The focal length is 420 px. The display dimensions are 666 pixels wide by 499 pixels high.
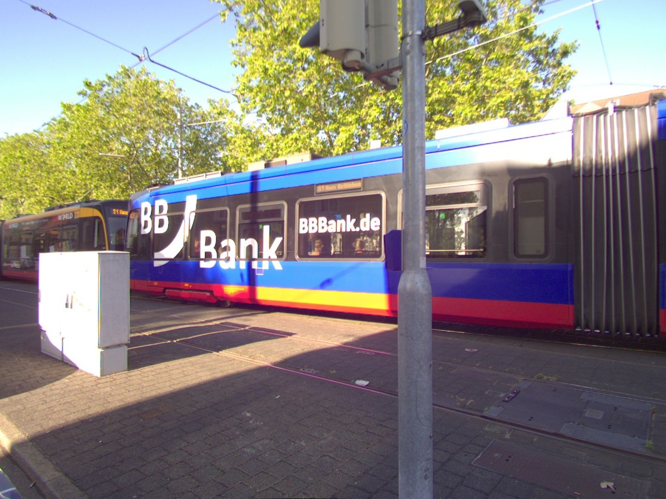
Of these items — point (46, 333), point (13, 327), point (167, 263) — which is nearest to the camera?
point (46, 333)

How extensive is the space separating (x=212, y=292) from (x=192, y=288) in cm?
57

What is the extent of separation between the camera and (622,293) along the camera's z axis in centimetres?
584

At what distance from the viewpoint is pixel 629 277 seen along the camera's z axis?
19.1ft

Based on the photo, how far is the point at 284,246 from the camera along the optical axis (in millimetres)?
8865

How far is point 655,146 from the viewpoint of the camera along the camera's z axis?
18.5 ft

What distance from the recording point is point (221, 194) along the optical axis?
32.7 ft

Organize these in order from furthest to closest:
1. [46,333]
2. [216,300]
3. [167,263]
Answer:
[167,263] → [216,300] → [46,333]

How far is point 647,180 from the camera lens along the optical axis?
573cm

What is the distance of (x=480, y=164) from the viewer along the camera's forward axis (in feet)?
21.8

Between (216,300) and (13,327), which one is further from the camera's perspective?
(216,300)

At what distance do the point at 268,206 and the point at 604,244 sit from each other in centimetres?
607

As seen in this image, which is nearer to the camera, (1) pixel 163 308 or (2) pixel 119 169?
(1) pixel 163 308

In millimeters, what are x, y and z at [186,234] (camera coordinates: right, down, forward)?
(-3783, -383, 10483)

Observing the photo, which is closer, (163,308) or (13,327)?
(13,327)

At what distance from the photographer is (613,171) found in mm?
5962

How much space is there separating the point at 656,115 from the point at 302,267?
5.96 meters

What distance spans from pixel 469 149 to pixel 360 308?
3287 mm

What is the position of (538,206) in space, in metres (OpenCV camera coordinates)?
(2.98, -0.62, 6.31)

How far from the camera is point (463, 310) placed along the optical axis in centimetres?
681

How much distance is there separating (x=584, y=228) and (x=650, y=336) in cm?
161

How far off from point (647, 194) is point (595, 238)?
0.79 meters

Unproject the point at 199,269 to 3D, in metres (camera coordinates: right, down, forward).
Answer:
(-3.39, 0.50, 10.29)
